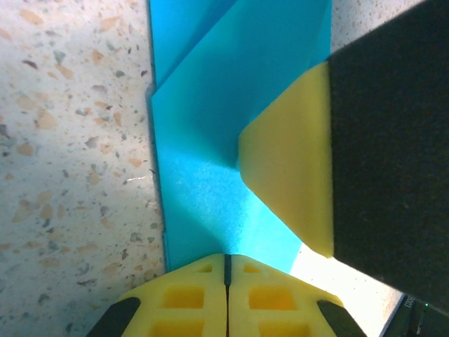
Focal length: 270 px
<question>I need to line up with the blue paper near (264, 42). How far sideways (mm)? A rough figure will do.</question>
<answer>right: 12 mm</answer>
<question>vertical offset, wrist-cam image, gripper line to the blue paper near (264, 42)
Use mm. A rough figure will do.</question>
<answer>up: 69 mm</answer>
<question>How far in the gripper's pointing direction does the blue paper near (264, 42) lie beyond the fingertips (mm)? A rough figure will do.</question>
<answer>39 mm</answer>
